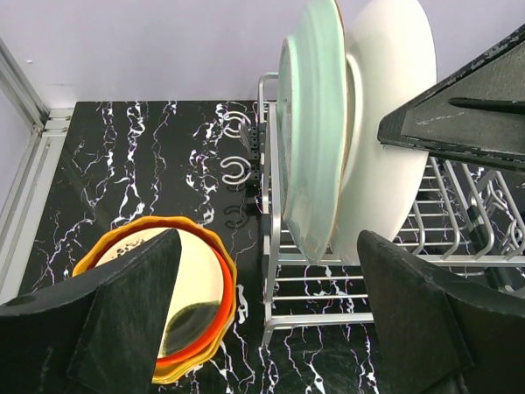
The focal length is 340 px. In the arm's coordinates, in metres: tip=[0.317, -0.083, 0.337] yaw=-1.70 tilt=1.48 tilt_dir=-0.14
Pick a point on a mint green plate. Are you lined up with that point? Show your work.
Mint green plate: at (312, 68)
Going straight down, the gripper lands at: (250, 367)
Error right in the image ≈ 0.019 m
Error up in the image ≈ 0.093 m
Image right, in the arm's axes = (cos(yaw), sin(yaw)) = (cos(-1.70), sin(-1.70)) = (-0.129, -0.992)
Image up, in the arm's axes = (-sin(yaw), cos(yaw)) = (0.992, -0.129)
Move = error right * image right + error up * image up = 0.019 * (-0.129, -0.992) + 0.093 * (0.992, -0.129) = (0.090, -0.031) m
Target = tip + move = (0.317, -0.083) + (0.090, -0.031) = (0.407, -0.114) m
Length of the move = sqrt(0.090^2 + (-0.031)^2) = 0.095 m
Lined up (within 0.02 m)? 0.095 >= 0.02, so no
